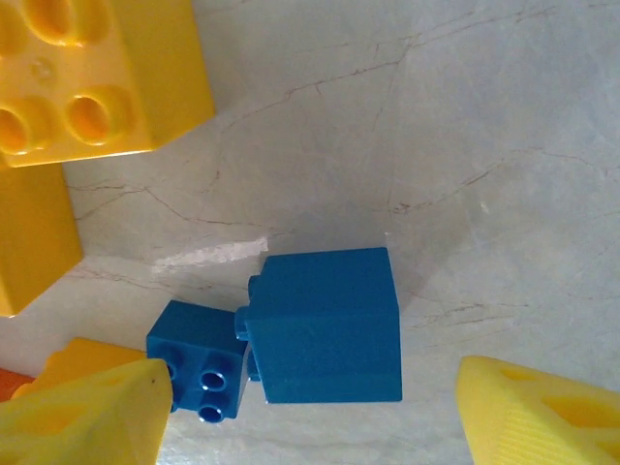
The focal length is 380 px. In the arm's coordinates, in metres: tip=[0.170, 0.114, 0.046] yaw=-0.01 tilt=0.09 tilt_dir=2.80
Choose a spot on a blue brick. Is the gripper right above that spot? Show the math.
Blue brick: pixel (325, 325)
Going straight down, the gripper lands at: (313, 358)
Gap right in the picture ≈ 0.003 m
Gap up in the picture ≈ 0.011 m
Picture right, in the arm's axes = (cos(yaw), sin(yaw)) = (cos(-0.01), sin(-0.01)) = (1.000, -0.010)
Picture up, in the arm's axes = (-sin(yaw), cos(yaw)) = (0.010, 1.000)
Move = gap right * picture right + gap up * picture up = 0.003 * (1.000, -0.010) + 0.011 * (0.010, 1.000) = (0.003, 0.011) m
New position = tip + move = (0.170, 0.114) + (0.003, 0.011) = (0.173, 0.125) m
Distance to move = sqrt(0.003^2 + 0.011^2) = 0.011 m
Lined up (within 0.02 m)? 0.011 < 0.02, so yes
